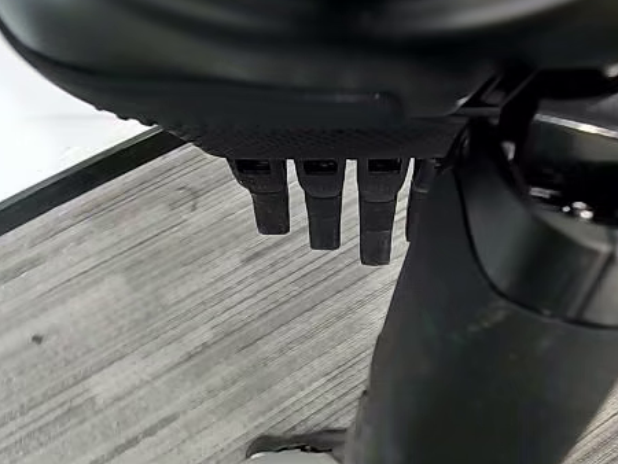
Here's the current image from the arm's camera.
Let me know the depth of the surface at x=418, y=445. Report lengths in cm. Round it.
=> 7
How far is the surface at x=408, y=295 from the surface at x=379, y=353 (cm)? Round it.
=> 2
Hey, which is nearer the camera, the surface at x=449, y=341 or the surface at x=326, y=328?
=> surface at x=449, y=341
